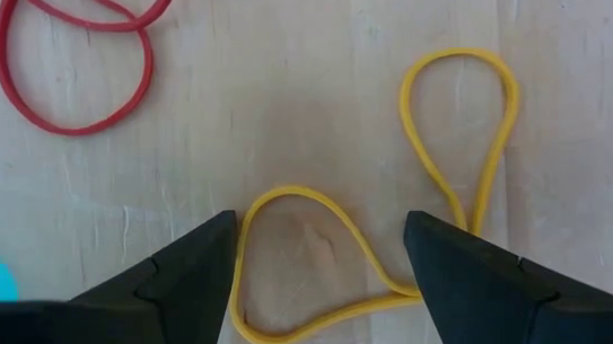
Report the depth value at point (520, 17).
About 9cm.
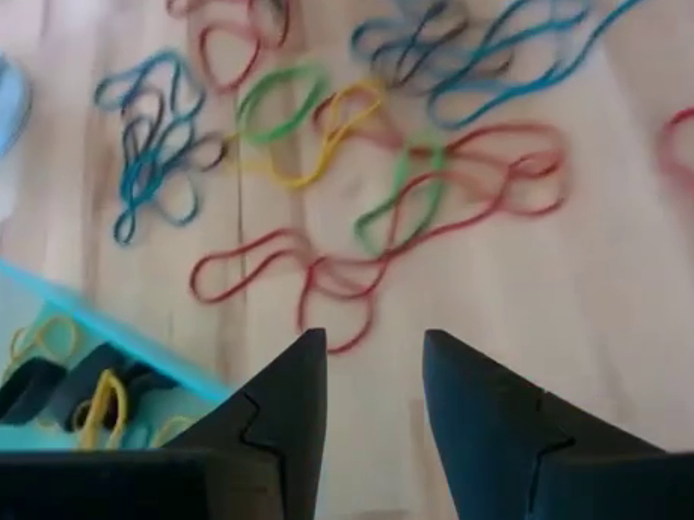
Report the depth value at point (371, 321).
About 26cm.
